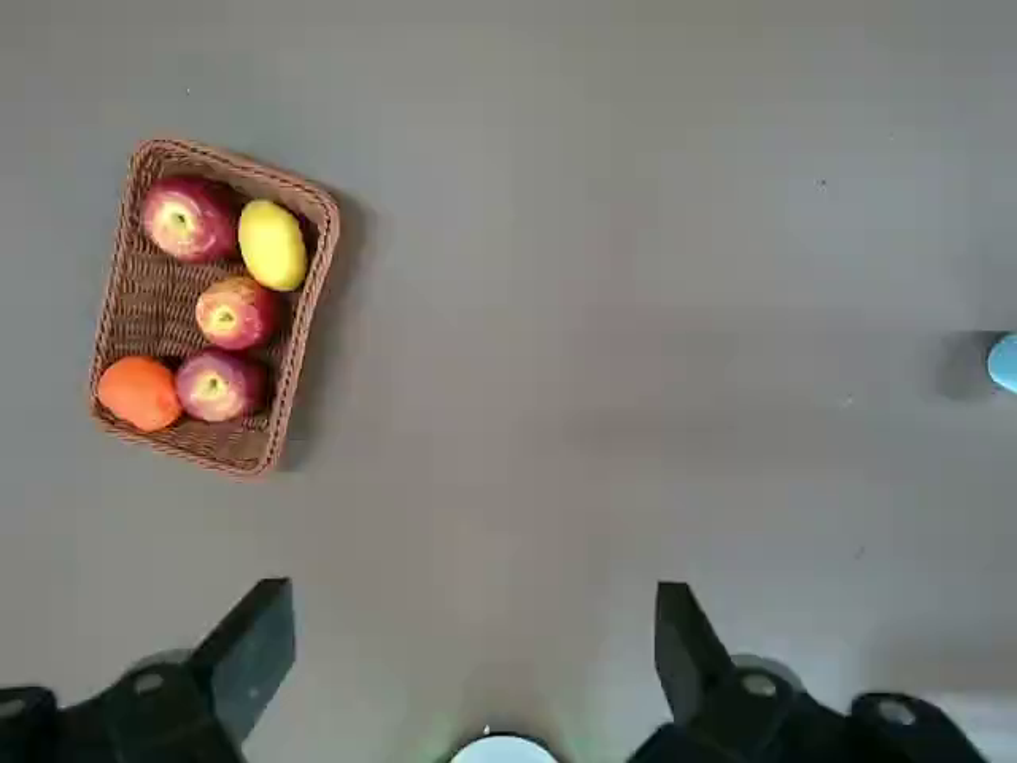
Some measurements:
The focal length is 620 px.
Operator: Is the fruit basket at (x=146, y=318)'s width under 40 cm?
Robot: yes
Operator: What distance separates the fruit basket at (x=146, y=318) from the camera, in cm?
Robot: approximately 61.5 cm
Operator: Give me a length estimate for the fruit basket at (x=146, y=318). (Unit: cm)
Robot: approximately 29.7 cm
